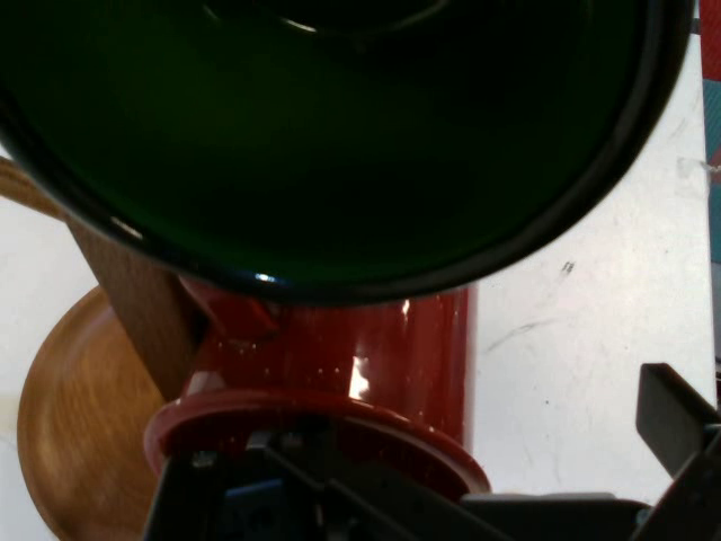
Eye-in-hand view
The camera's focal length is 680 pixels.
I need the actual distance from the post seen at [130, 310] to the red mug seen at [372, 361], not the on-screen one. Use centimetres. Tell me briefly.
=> Roughly 7.3 centimeters.
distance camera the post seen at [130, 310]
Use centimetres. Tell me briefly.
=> Close to 19.4 centimeters.
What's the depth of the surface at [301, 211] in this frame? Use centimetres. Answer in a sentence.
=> The surface at [301, 211] sits about 11.6 centimeters away.
